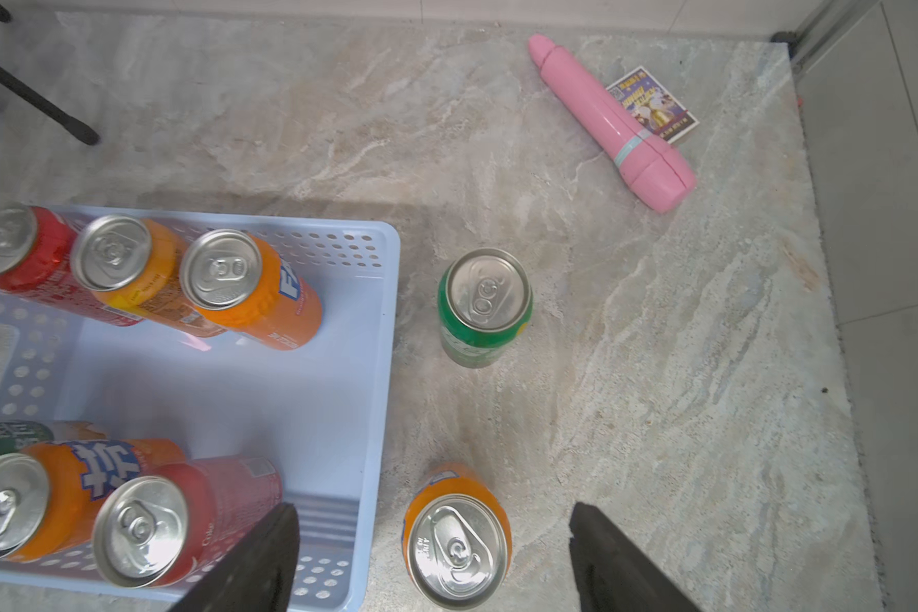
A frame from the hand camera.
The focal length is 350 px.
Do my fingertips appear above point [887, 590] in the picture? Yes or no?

yes

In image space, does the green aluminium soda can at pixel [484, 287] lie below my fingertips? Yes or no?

no

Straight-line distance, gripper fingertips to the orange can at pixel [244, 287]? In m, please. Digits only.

0.199

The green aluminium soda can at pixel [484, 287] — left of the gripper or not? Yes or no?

no

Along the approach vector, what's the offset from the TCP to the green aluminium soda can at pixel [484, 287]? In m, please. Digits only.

0.150

